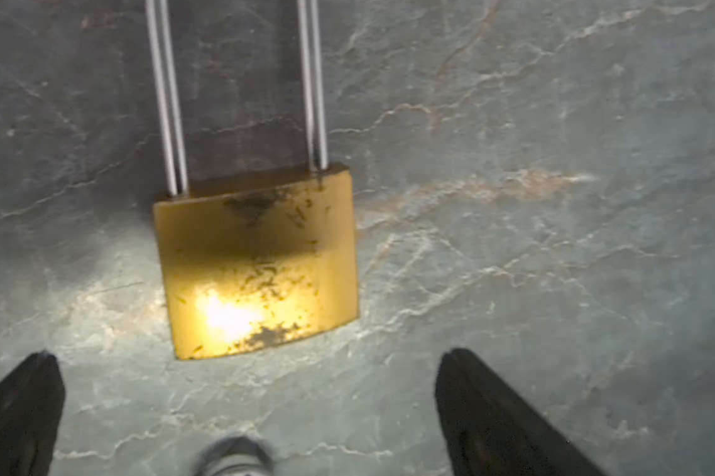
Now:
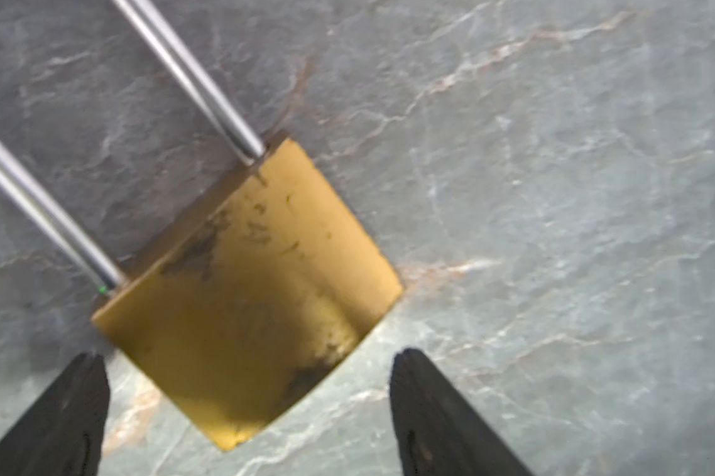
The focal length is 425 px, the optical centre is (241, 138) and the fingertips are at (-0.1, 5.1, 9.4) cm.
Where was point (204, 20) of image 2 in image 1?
out of view
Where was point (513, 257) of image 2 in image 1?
[608, 176]
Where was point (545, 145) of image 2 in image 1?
[643, 92]
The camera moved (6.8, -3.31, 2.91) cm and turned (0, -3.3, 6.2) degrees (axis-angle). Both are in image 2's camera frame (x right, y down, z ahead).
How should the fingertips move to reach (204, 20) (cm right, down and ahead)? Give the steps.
Match in image 1: out of view, so can't triangulate
Depth by eye: about 9.5 cm
Right of the camera = (x - centre x) * depth / focal length = (204 - 241) * 9.5 / 425 = -0.8 cm
Down from the camera = (y - centre y) * depth / focal length = (20 - 138) * 9.5 / 425 = -2.6 cm
From the fingertips = (right, down, depth) - fingertips = (-0.8, -2.6, 9.5) - (-0.1, 5.1, 9.4) = (-0.7, -7.7, 0.1) cm
Between the fingers? no
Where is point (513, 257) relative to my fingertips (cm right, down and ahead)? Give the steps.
Match in image 1: (608, 176)
Lens distortion: small
Without the rotation = (608, 176) rotated by (0, 3.3, -6.2) degrees = (655, 135)
Disparity in x = 655 - 513 = 142 px
Pixels from centre = 655 - 241 = 414 px
Depth = (focal length * move right - pixels from centre * move ahead) / disparity = (425 * 6.8 - 414 * 2.91) / 142 = (2890 - 1204.74) / 142 = 1685.26 / 142 = 11.9 cm
Right of the camera: about 7.6 cm
Down from the camera: about 3.1 cm
From the fingertips = (right, down, depth) - fingertips = (7.6, 3.1, 11.9) - (-0.1, 5.1, 9.4) = (7.7, -2.0, 2.5) cm
Between the fingers? no
